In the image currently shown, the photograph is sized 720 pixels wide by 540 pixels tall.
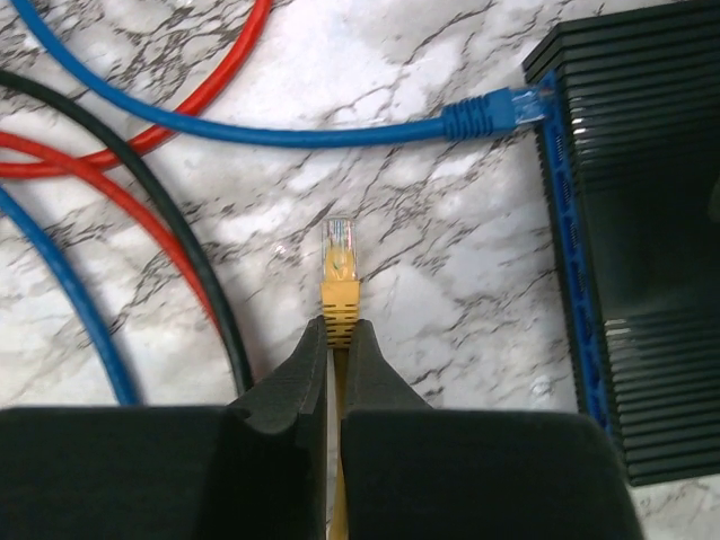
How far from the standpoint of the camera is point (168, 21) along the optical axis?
156 mm

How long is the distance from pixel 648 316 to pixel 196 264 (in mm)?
140

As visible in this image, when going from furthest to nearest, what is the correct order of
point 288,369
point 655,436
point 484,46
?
point 484,46
point 655,436
point 288,369

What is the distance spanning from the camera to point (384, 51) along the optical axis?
0.156 m

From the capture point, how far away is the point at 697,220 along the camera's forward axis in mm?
128

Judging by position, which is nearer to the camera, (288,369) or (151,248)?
(288,369)

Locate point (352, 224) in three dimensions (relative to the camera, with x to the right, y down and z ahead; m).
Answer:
(-0.002, -0.015, 0.152)

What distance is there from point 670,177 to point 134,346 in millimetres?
183

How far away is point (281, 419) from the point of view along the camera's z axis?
0.070 m

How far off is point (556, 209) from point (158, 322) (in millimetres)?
143

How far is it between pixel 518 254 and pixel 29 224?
0.169 m

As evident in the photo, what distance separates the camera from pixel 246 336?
0.515 ft

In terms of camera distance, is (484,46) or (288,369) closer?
(288,369)

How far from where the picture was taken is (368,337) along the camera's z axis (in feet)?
0.411

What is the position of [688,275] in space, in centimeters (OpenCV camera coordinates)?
(9.7, 0.2, 12.8)

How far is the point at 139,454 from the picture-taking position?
32mm

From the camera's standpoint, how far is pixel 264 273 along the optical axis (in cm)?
15.7

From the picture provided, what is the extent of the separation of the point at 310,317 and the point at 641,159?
0.115m

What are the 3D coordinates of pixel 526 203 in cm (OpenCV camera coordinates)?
(5.9, -2.3, 15.5)

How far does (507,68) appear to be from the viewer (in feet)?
0.508

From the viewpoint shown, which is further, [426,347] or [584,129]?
[426,347]

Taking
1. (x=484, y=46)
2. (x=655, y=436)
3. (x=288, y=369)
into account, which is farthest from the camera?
(x=484, y=46)

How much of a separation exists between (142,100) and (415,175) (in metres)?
0.100
